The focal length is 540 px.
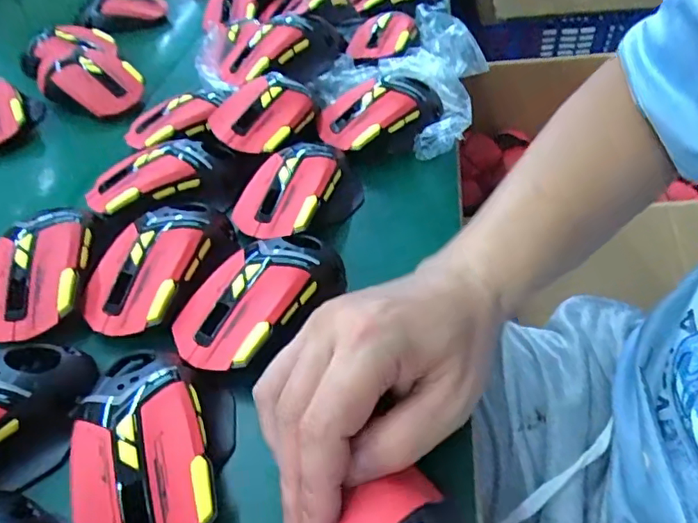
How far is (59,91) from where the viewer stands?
537 millimetres

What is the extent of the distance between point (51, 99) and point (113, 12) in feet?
0.782

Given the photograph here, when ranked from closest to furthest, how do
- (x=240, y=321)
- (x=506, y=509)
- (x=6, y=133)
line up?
1. (x=240, y=321)
2. (x=506, y=509)
3. (x=6, y=133)

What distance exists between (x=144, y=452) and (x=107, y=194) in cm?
22.0

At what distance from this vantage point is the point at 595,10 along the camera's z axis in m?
1.256

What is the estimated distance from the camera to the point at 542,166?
0.334 meters

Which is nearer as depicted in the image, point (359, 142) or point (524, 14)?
point (359, 142)

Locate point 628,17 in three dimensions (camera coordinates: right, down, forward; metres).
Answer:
(0.672, -0.587, 1.296)

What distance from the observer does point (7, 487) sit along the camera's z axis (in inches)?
10.30

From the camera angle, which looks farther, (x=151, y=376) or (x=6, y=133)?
(x=6, y=133)

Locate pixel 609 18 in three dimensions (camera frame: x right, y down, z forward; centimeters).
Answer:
(62.0, -57.8, 128.1)

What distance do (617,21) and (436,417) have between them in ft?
4.529

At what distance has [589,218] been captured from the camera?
1.074ft

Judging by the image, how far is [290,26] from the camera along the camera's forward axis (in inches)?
19.47

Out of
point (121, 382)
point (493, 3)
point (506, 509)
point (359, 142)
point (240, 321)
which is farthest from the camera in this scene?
point (493, 3)

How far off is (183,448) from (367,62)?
0.404 metres

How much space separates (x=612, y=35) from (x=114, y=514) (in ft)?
4.783

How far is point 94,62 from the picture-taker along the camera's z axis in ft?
1.805

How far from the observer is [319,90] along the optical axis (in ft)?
1.610

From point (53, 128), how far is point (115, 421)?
40.0cm

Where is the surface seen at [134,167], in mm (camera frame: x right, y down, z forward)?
(-161, -70, 403)

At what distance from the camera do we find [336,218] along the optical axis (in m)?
0.394

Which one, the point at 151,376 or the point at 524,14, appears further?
the point at 524,14
